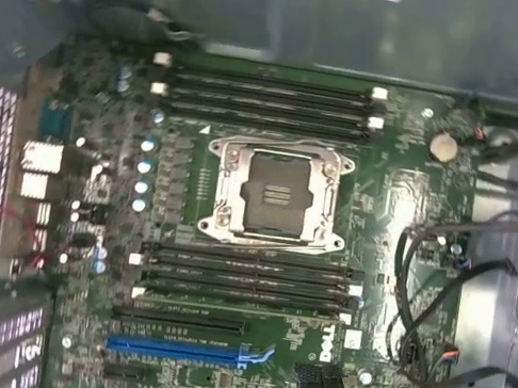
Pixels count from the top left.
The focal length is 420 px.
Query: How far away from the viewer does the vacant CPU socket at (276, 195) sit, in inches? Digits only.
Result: 11.7
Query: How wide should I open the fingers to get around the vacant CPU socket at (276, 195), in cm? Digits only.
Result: 5.1
